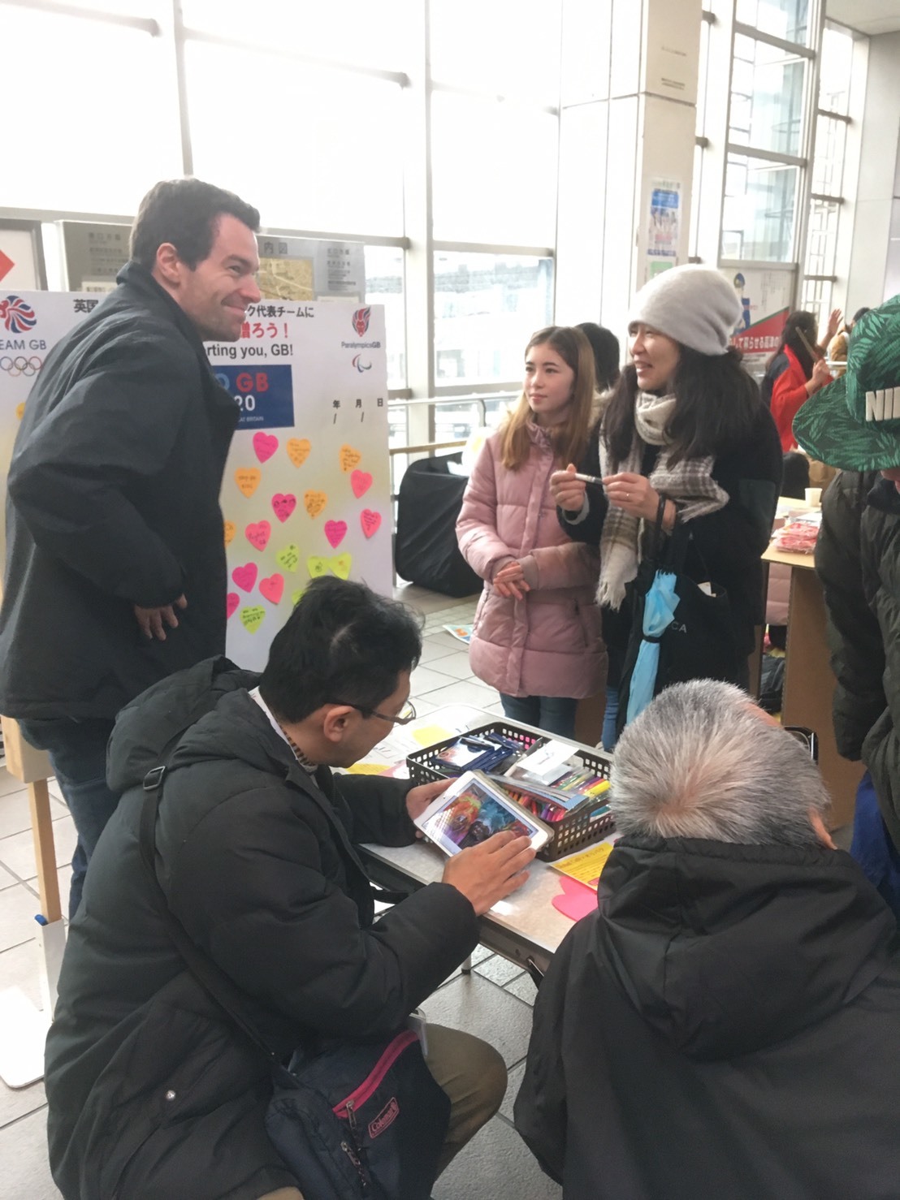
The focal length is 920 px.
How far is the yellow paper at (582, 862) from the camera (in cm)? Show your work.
Endpoints: (550, 864), (597, 886)
Physical size ~ 7.7 cm
Size in the image = sqrt((597 - 550)**2 + (886 - 864)**2) = 52 px
Depth = focal length * physical size / size in the image = 920 * 7.7 / 52 = 136.2 cm
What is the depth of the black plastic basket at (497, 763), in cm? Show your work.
Endpoints: (452, 736), (614, 832)
Physical size ~ 29.8 cm
Size in the image = sqrt((614 - 452)**2 + (832 - 736)**2) = 188 px
Depth = focal length * physical size / size in the image = 920 * 29.8 / 188 = 145.8 cm
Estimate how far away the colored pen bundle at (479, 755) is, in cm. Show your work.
Endpoints: (438, 754), (520, 752)
Physical size ~ 14.7 cm
Size in the image = sqrt((520 - 438)**2 + (754 - 752)**2) = 82 px
Depth = focal length * physical size / size in the image = 920 * 14.7 / 82 = 164.9 cm
